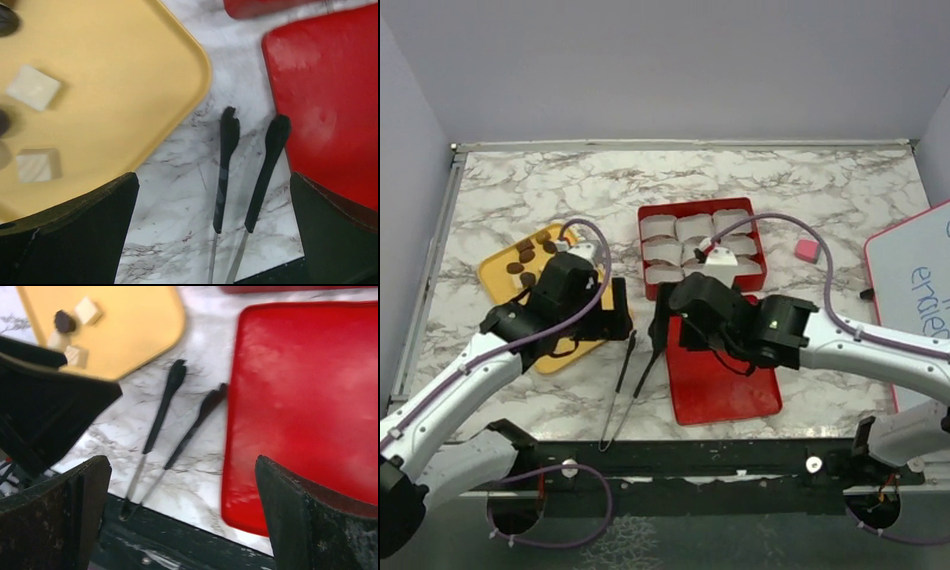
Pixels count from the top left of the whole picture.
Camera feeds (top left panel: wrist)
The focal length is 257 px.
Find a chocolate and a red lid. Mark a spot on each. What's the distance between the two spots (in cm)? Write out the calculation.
Chocolate: pixel (34, 87), depth ≈ 19.1 cm
Red lid: pixel (356, 100), depth ≈ 30.0 cm
Offset in the image plane ≈ 30.0 cm
Depth offset = 30.0 − 19.1 = 10.9 cm
Distance = √(offset in the image plane² + depth offset²) = √(30.0² + 10.9²) = 31.9 cm
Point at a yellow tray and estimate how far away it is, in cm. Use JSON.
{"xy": [120, 65], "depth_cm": 22.0}
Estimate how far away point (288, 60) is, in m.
0.264
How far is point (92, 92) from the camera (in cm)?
21.8
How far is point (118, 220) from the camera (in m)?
0.120
